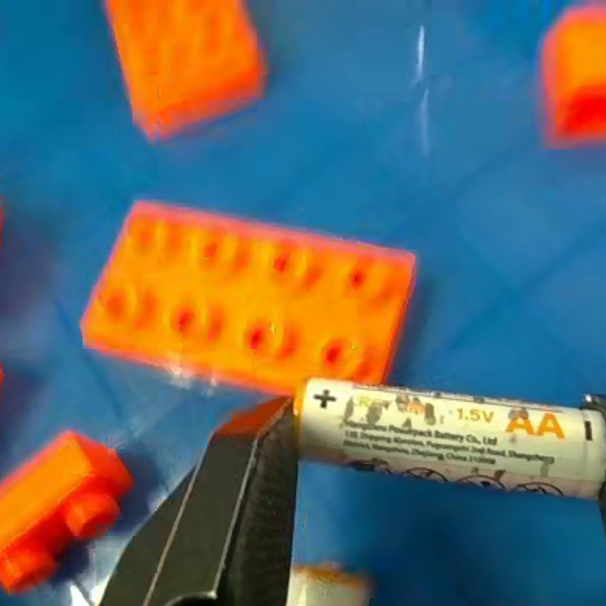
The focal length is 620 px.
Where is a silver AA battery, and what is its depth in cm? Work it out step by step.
Pixel: (450, 438)
Endpoints: (446, 480), (455, 394)
Apparent size = √((455 − 446)² + (480 − 394)²) = 86 px
Real size ≈ 1.4 cm
Depth = focal length × real size / apparent size = 620 × 1.4 / 86 = 10.1 cm
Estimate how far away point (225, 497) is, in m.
0.071
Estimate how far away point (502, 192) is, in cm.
13.9
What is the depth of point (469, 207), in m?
0.139
